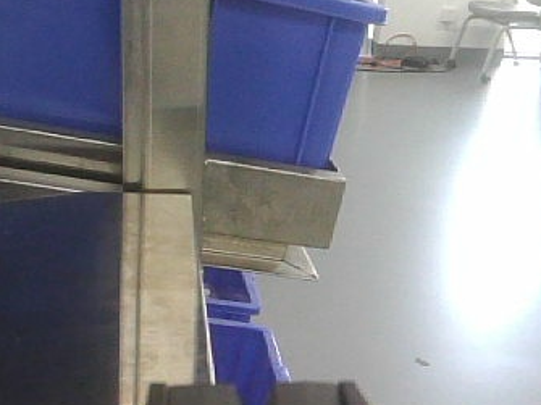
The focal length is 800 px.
**From where this photo was taken, how far away is the surface at (483, 163)?**
Depth: 2869 mm.

**From where this photo was taken, how far away is the surface at (254, 26)?**
Depth: 630 mm.

**From where this photo was taken, how far away is the surface at (21, 371)?**
Depth: 367 mm.

**From where this photo was taken, how far away is the surface at (192, 338)?**
Depth: 406 mm.

**From where this photo was taken, how far away is the surface at (446, 315)?**
Depth: 1830 mm.

**From where this photo was taken, how far away is the surface at (280, 45)?**
Depth: 640 mm.

**Quick check: how far is the surface at (192, 338) from the surface at (483, 163)?**
About 2599 mm, straight-line.

**The surface at (465, 296) — depth?**
The camera is 1925 mm from the surface at (465, 296).

